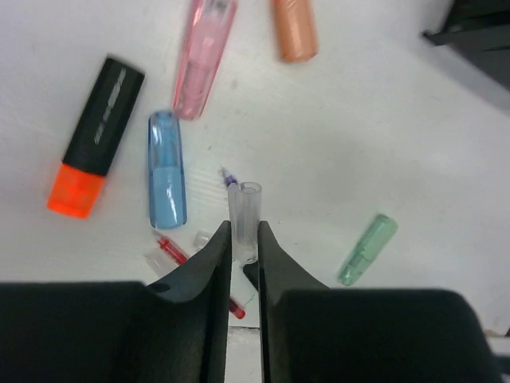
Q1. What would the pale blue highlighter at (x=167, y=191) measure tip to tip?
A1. 8 centimeters

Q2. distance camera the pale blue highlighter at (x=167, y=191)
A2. 22 centimeters

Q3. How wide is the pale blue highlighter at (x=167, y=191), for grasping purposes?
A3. 2 centimeters

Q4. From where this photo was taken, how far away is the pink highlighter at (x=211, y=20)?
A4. 20 centimeters

